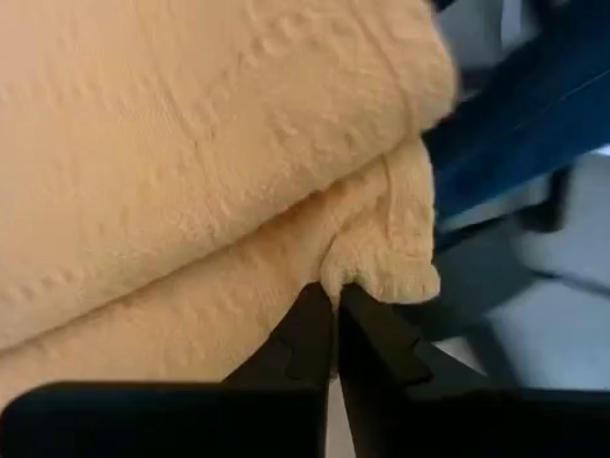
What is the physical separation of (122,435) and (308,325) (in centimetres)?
4.7

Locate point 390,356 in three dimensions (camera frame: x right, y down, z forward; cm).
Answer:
(1.4, 2.1, 6.6)

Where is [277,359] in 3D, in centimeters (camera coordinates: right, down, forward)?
(-0.4, 2.1, 6.5)

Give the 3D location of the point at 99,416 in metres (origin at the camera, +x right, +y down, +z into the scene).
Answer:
(-0.018, 0.016, 0.034)

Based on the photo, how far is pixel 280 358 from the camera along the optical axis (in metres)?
0.066

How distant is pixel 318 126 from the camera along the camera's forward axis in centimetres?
11.0

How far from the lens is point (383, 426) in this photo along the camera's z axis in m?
0.064

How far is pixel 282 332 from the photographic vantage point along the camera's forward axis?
0.075 meters

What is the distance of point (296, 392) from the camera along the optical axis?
3.4 centimetres

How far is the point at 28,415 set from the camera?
0.034 metres

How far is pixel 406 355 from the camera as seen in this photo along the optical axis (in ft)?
0.219

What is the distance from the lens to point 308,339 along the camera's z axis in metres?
0.073

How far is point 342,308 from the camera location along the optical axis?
0.089 meters

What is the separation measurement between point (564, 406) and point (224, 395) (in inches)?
1.11

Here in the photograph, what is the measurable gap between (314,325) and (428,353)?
0.021 meters
